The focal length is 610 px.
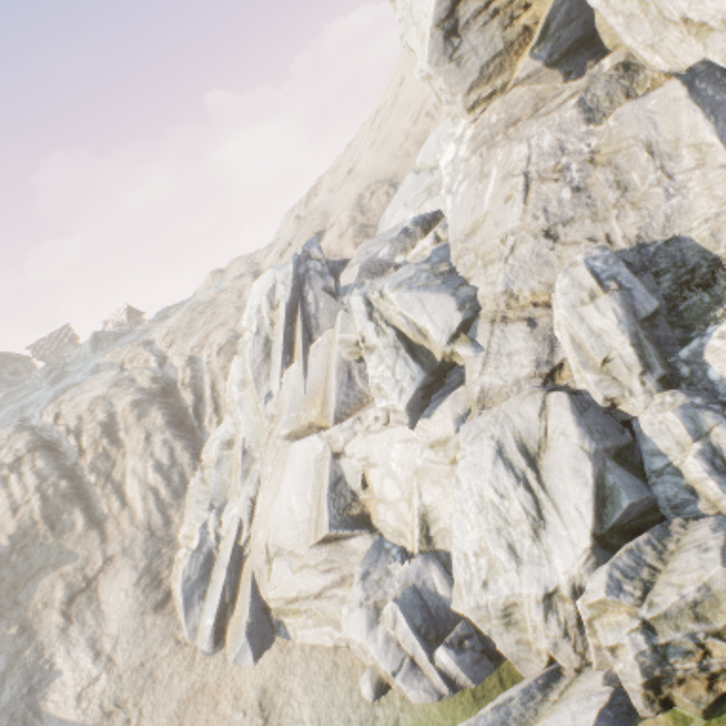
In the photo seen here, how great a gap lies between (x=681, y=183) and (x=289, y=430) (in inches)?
632

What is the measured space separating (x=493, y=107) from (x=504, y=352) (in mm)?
10034

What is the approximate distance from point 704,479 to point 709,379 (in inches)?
100

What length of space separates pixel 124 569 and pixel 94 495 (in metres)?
7.40

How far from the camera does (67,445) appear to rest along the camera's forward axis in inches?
1597

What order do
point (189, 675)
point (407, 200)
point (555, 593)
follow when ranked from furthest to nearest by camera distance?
point (407, 200), point (189, 675), point (555, 593)

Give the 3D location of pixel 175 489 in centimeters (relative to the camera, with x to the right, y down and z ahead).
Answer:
(-945, 648, 3107)

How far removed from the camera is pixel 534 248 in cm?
1816

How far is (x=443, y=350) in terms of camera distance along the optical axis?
19.1m

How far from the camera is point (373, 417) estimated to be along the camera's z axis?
2106cm

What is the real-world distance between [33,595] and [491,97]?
29391 mm

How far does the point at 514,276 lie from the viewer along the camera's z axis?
18285 mm

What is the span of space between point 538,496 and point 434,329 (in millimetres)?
6848

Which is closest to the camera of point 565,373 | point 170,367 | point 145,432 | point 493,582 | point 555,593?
point 555,593

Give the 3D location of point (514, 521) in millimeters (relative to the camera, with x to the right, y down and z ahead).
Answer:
(3746, 3934, 14671)

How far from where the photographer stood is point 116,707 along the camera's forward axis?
862 inches

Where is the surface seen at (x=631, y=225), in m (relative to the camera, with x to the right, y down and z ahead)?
(7.35, -3.72, 16.45)

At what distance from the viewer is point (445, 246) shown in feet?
73.0

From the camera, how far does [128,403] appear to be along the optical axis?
38.3 meters

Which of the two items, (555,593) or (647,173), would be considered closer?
(555,593)

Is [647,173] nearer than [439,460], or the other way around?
[647,173]

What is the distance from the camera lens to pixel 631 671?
1084cm

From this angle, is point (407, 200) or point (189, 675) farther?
point (407, 200)
